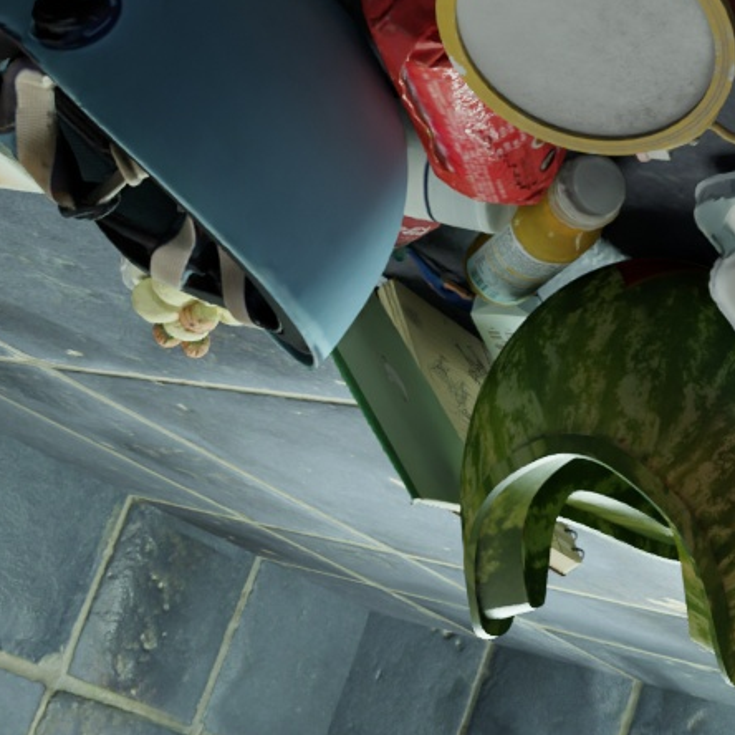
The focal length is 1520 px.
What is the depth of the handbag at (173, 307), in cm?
113.2
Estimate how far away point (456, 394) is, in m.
1.15
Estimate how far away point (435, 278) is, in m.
1.12
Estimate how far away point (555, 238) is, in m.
0.89
